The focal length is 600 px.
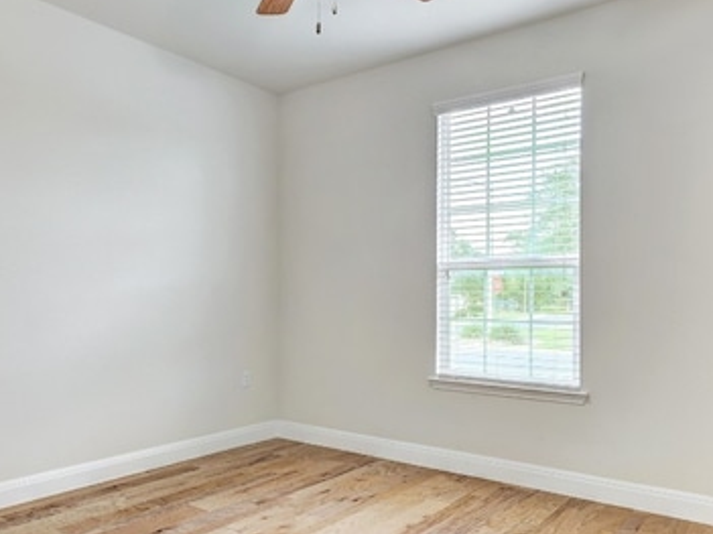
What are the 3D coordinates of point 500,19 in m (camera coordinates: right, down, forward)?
(0.78, -1.37, 3.55)

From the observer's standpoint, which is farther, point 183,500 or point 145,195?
point 145,195

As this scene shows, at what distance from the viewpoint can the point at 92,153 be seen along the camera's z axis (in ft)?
11.1

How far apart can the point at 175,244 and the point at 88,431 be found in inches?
51.1

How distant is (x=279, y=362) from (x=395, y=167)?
1724 mm

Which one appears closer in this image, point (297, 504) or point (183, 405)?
point (297, 504)

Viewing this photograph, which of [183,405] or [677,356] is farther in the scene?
[183,405]

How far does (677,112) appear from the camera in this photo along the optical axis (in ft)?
10.5

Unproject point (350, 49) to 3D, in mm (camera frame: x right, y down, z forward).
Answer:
(-59, -1366, 3906)

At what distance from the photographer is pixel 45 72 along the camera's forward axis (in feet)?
10.4

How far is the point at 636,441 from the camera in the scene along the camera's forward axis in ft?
10.5

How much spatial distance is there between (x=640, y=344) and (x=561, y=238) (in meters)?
0.69

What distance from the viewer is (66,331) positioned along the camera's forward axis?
319 cm

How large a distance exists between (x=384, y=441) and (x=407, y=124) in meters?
2.12

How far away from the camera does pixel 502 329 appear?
365cm

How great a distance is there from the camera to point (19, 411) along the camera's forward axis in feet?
9.65

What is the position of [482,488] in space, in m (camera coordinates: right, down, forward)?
(0.70, 1.26, 3.43)

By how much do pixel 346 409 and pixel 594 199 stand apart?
210cm

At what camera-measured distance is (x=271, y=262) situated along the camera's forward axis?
4.62m

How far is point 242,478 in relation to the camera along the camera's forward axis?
348cm

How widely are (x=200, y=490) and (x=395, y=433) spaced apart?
138 cm
